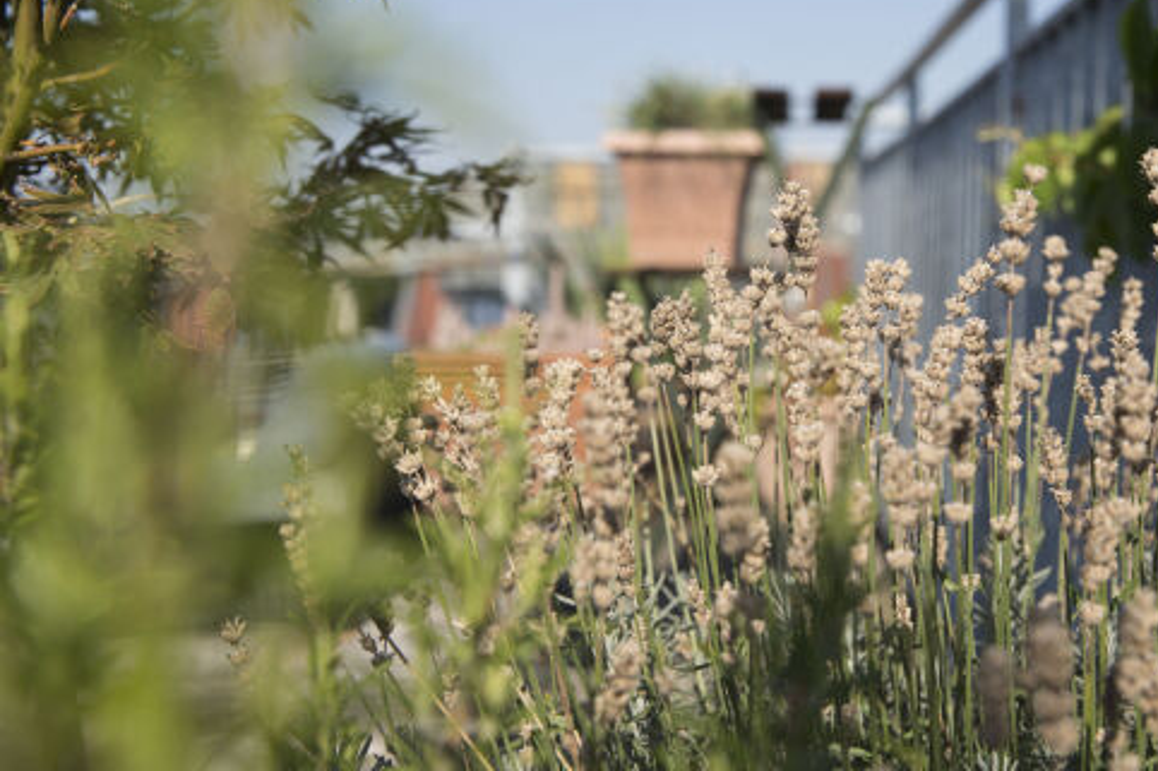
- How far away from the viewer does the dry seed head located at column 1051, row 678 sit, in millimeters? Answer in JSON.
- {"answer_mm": 497}
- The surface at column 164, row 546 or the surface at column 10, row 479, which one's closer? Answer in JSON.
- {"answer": "surface at column 164, row 546"}
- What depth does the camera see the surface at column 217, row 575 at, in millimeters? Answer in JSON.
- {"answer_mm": 370}
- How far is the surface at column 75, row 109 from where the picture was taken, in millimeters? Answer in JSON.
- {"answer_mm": 725}
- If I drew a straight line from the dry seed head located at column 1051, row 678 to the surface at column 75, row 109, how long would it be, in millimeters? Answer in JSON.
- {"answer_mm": 503}
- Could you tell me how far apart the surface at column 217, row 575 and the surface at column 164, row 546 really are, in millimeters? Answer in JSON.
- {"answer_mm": 14}
